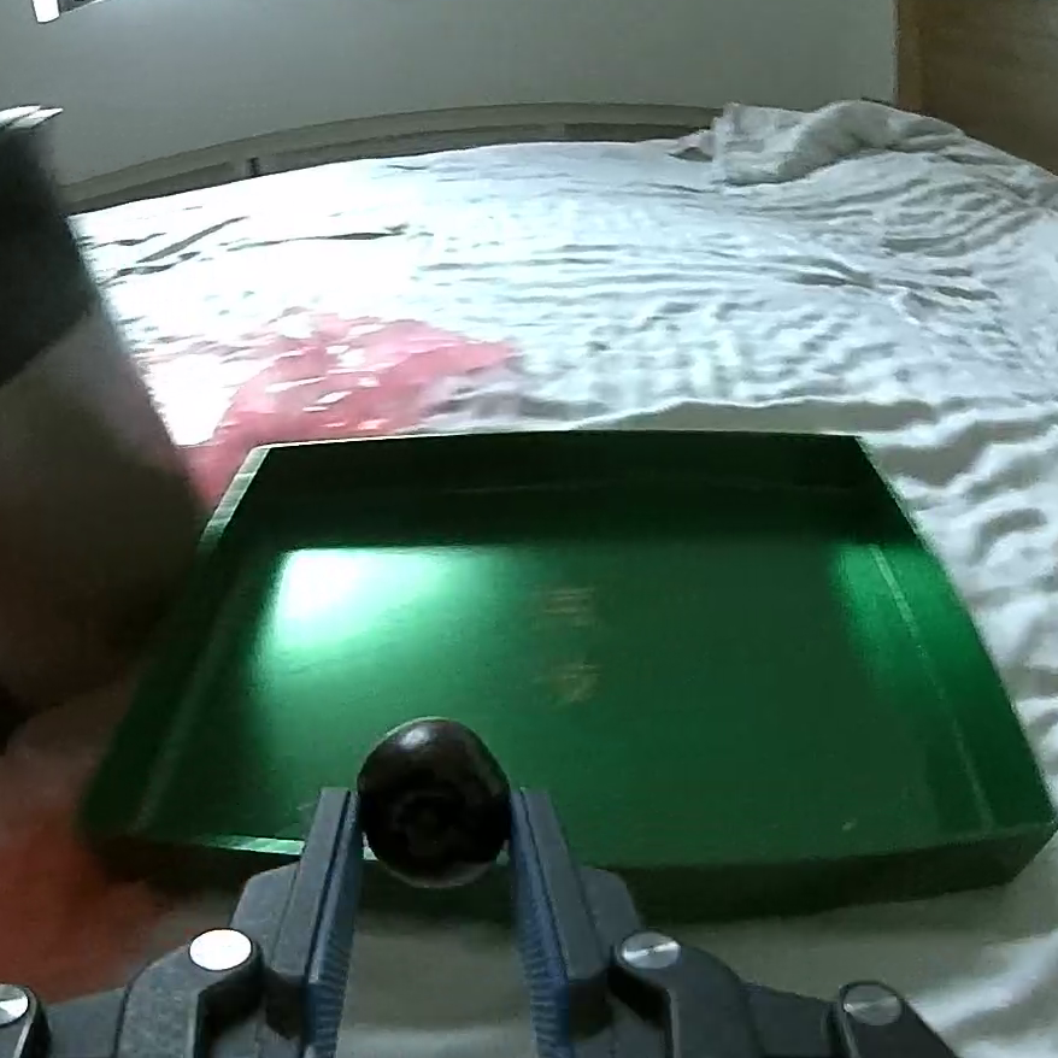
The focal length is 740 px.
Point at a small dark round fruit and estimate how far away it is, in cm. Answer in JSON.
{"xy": [430, 799], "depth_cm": 11.4}
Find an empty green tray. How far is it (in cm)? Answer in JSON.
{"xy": [575, 592], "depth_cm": 30.1}
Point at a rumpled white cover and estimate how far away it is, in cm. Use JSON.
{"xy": [1057, 412], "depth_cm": 33.9}
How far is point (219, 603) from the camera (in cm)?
30.7
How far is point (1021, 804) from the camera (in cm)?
17.5
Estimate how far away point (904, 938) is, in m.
0.169
